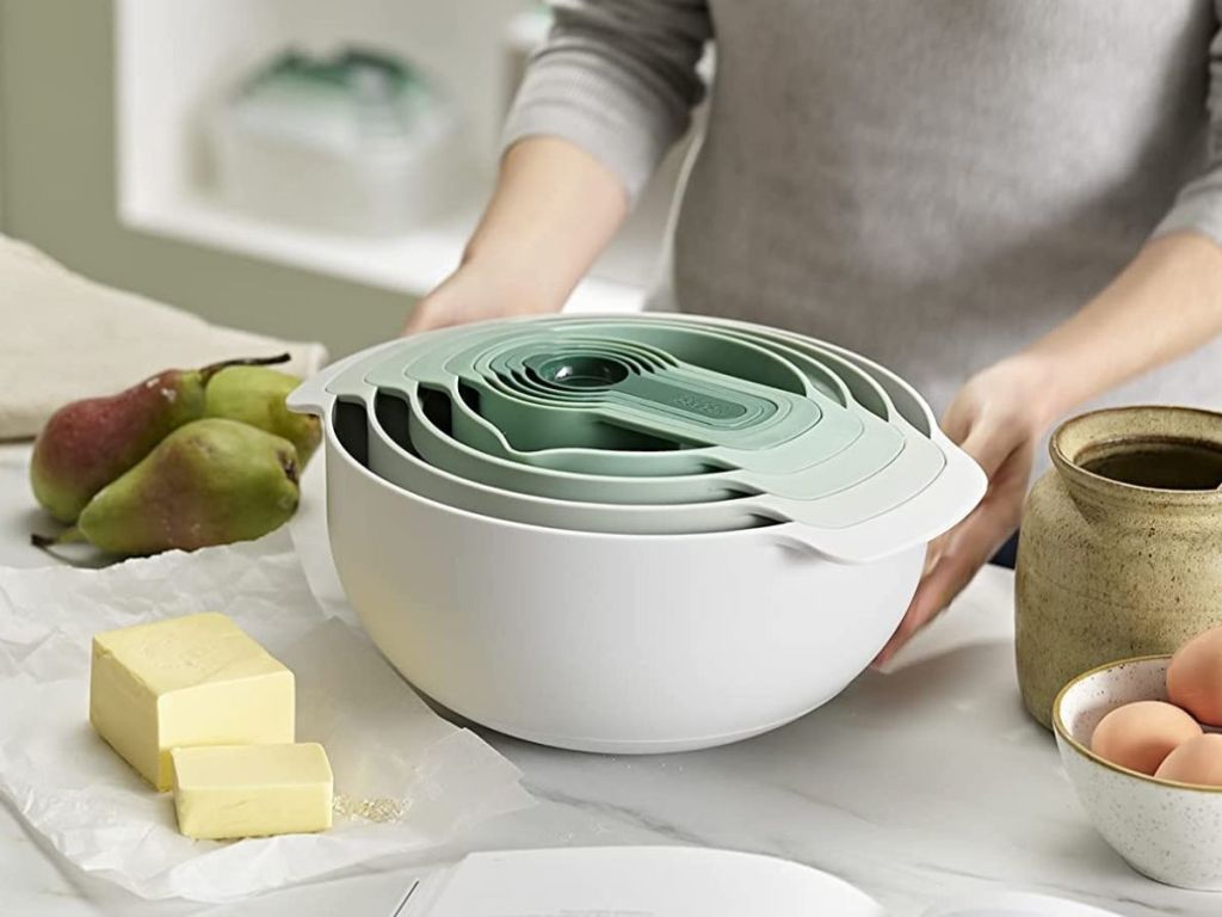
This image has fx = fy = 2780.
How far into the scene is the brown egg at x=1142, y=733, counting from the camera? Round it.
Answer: 111 cm
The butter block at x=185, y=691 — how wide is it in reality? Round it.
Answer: 7 cm
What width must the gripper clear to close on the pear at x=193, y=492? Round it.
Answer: 6 cm
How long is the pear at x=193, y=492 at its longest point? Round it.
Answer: 13 cm
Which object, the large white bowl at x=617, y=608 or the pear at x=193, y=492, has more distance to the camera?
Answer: the pear
